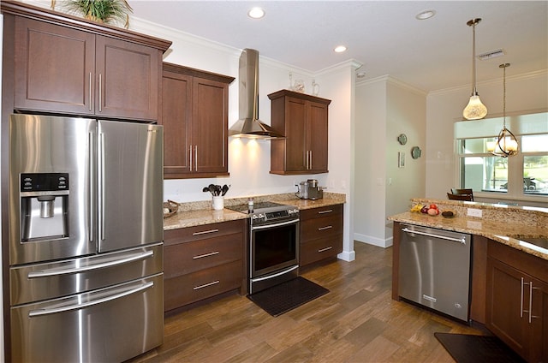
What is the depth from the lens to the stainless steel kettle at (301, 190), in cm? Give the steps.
Opposite edges: (302, 181), (302, 199)
True size parallel to the image plane: about 28.1 cm
Size in the image = 199 - 181 = 18 px
Focal length: about 280 px
Distance from the camera = focal length * true size / size in the image = 280 * 28.1 / 18 = 437.1 cm
